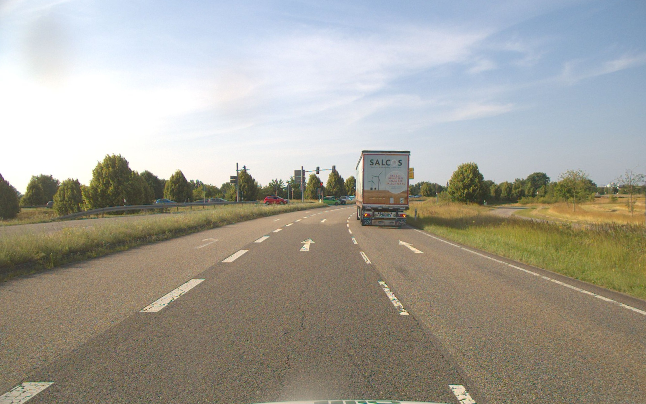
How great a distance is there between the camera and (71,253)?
13.4 m

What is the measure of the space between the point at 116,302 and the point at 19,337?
84.1 inches

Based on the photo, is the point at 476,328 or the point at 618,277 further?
the point at 618,277

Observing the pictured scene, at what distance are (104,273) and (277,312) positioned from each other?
5.42 metres

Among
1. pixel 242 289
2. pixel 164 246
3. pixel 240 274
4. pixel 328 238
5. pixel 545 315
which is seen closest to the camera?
pixel 545 315

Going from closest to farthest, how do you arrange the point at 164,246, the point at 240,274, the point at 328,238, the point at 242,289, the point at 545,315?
the point at 545,315 → the point at 242,289 → the point at 240,274 → the point at 164,246 → the point at 328,238

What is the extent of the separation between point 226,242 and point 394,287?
34.3ft

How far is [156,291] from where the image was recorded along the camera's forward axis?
29.6 ft

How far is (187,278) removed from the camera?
10605mm

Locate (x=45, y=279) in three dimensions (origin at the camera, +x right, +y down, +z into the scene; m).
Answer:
(-5.29, 1.44, 10.14)

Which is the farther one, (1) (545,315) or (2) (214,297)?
(2) (214,297)

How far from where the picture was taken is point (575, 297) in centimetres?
882

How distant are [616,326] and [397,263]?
22.7 feet

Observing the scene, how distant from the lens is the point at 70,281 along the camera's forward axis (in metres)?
10.0

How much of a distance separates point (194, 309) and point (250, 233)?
16361 mm

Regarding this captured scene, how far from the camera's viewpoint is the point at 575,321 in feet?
23.2

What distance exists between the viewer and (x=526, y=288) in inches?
382

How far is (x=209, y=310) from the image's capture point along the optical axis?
296 inches

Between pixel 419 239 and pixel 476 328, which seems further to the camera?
pixel 419 239

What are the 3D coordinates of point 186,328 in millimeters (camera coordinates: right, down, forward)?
(-1687, 1464, 6461)

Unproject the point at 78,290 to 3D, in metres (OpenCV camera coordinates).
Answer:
(-4.17, 1.46, 9.09)

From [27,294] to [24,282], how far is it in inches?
50.6

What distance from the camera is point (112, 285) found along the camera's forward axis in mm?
9596
